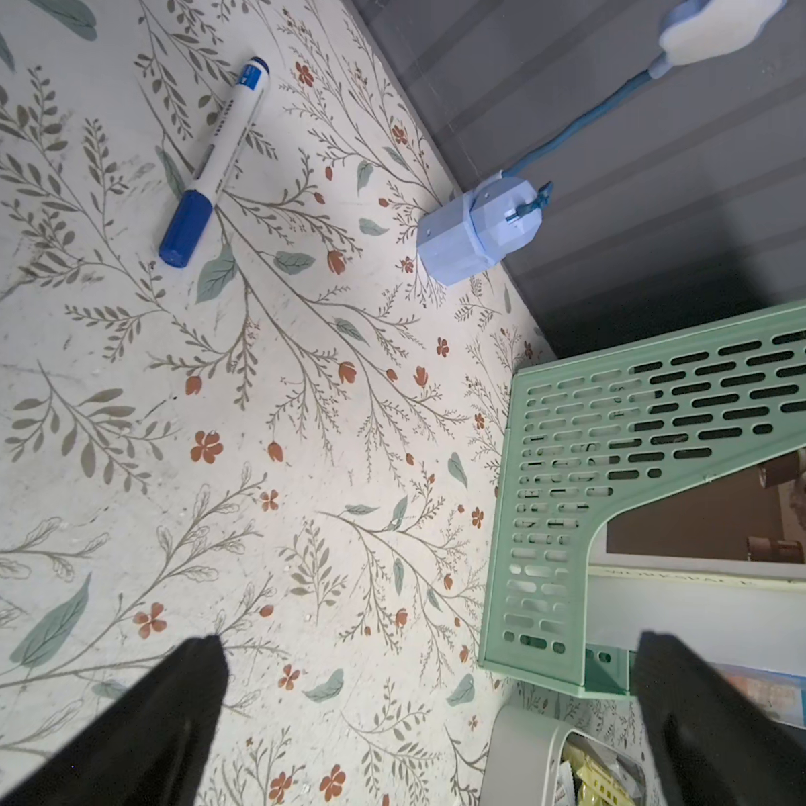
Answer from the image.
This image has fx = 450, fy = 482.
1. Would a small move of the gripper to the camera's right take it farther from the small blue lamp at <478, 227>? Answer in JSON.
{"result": "no"}
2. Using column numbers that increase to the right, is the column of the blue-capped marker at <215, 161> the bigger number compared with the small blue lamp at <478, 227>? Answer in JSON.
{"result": "no"}
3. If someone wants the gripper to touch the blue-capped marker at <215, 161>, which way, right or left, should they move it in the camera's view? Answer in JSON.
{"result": "left"}
